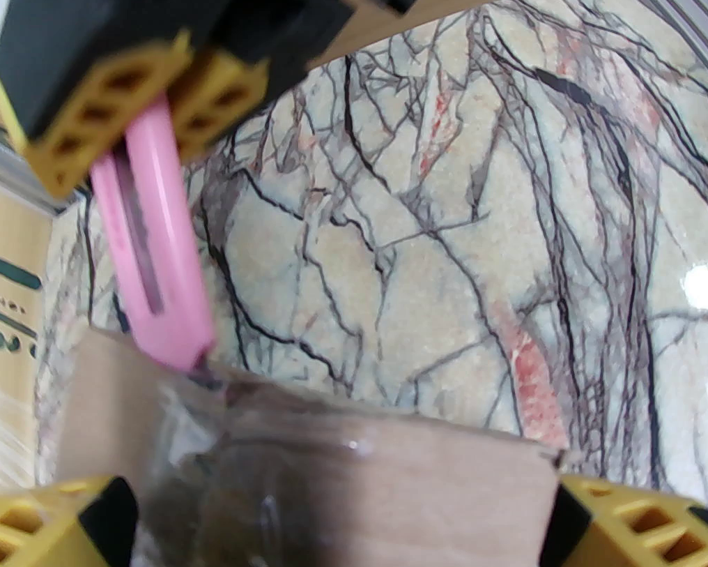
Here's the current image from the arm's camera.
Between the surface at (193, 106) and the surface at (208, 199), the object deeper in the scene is the surface at (208, 199).
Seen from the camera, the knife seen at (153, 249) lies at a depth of 10 centimetres.
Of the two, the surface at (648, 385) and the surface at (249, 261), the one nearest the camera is the surface at (648, 385).
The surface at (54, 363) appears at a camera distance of 41 centimetres.
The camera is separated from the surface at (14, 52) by 7 centimetres.
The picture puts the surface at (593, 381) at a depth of 22 centimetres.
